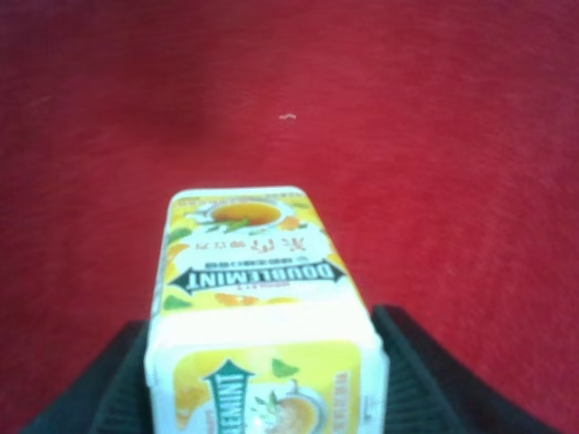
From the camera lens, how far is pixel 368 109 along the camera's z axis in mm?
264

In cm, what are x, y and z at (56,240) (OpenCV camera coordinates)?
(-11.8, 0.6, 27.8)

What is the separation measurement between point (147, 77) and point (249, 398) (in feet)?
0.651

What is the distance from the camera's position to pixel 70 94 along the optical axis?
263mm

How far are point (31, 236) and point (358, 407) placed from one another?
0.225m

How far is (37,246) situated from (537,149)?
24.9 centimetres

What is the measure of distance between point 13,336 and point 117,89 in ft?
0.454

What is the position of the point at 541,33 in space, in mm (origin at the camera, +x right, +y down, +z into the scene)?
(113, -90, 256)

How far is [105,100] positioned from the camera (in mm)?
263

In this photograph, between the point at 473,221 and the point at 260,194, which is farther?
the point at 473,221

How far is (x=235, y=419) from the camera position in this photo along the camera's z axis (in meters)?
0.103

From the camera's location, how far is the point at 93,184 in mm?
272

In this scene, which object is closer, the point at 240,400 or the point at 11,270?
the point at 240,400

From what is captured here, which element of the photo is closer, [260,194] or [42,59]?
[260,194]

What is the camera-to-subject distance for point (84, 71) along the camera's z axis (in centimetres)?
26.0

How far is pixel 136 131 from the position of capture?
0.266 meters

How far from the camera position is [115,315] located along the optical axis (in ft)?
0.939

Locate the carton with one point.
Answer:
[258, 308]
